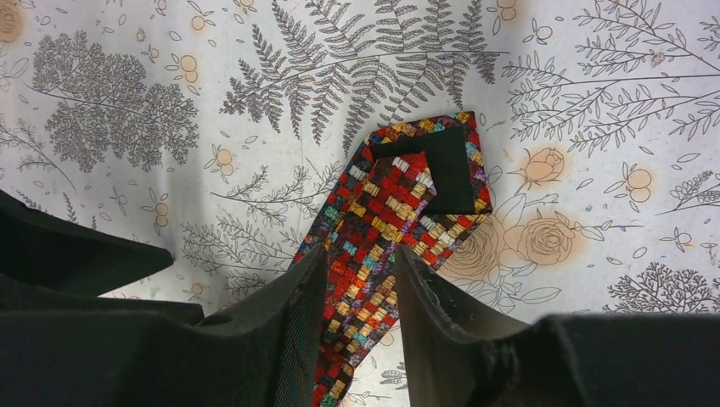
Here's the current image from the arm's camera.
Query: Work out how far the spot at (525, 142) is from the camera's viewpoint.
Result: 18.7 cm
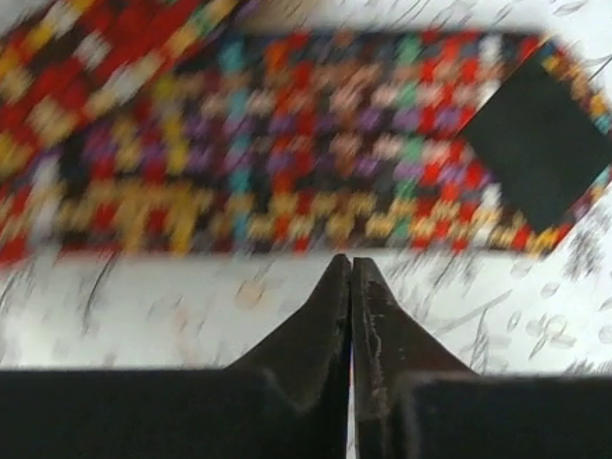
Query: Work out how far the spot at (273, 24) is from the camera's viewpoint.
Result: 18.6 cm
